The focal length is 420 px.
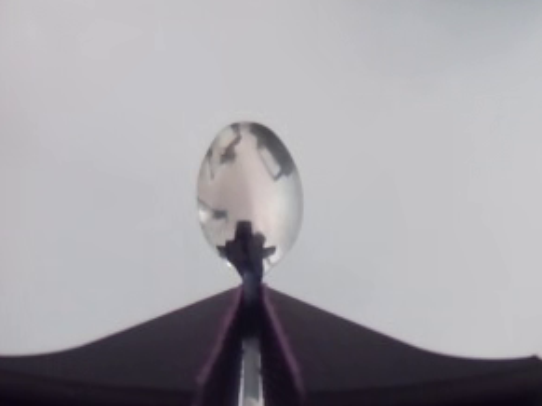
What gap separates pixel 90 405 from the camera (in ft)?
0.123

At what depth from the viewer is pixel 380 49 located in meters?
0.215

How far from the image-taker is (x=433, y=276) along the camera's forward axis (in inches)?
7.85

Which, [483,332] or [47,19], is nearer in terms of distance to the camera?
[483,332]

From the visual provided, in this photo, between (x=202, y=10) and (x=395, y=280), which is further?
(x=202, y=10)

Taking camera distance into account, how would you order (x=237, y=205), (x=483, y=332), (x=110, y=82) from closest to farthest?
1. (x=237, y=205)
2. (x=483, y=332)
3. (x=110, y=82)

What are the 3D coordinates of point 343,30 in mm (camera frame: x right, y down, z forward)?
(40, -94, 217)

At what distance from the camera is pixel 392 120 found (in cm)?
21.0

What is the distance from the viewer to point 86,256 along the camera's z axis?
0.206 meters

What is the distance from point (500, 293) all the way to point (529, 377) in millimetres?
183

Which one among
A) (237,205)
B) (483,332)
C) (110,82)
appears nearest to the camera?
(237,205)

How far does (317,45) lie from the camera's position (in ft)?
0.709

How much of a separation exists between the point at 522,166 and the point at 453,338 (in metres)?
0.100

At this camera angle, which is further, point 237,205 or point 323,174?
point 323,174

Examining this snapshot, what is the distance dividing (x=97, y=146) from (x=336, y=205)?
12.9 centimetres

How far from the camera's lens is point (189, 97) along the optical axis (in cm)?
21.4

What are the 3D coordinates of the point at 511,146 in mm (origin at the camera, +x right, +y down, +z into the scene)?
(133, -30, 206)

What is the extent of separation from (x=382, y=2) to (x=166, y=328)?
0.219 meters

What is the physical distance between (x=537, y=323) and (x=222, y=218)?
0.192 meters

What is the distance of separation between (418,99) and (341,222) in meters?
0.078

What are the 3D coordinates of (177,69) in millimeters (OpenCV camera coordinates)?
(-50, -72, 217)

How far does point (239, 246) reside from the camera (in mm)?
105

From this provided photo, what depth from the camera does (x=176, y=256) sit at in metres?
0.204
